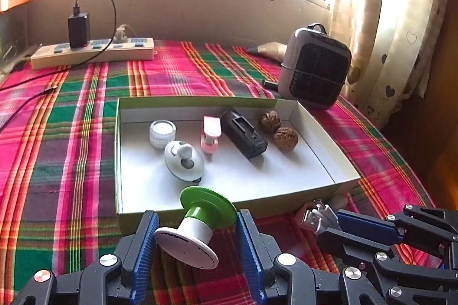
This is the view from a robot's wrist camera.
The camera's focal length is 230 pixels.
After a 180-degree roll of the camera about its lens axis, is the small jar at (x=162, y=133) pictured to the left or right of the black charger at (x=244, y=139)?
right

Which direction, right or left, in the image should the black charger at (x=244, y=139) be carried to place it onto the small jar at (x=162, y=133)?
left

